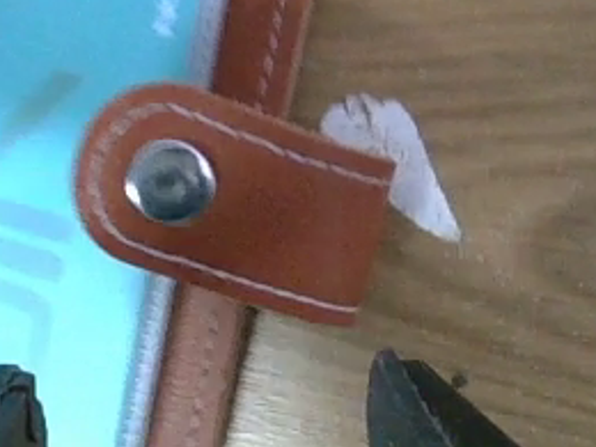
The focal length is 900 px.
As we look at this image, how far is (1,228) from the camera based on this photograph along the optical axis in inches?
4.95

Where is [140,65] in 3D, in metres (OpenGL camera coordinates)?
(-0.021, 0.021, -0.116)

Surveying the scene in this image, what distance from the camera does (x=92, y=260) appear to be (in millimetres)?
122

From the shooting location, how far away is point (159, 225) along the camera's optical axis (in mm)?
100

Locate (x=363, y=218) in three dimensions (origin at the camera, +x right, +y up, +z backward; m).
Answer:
(0.007, 0.001, -0.108)

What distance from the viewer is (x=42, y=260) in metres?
0.125

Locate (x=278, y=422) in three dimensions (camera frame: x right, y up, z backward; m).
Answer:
(-0.003, -0.027, -0.129)

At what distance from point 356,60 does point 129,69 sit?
30mm

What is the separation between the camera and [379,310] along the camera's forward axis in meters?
0.122

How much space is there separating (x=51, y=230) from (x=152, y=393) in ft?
0.086

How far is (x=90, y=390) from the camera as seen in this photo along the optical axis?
0.126 metres

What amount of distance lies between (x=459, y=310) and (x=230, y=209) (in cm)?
3.5

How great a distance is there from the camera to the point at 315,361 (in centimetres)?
12.6

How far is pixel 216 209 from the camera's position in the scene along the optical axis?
10.2 cm

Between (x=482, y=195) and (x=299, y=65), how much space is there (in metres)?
0.029

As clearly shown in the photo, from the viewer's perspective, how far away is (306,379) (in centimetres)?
12.7

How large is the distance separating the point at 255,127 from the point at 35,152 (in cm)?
3.8

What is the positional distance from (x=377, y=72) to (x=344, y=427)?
48 mm
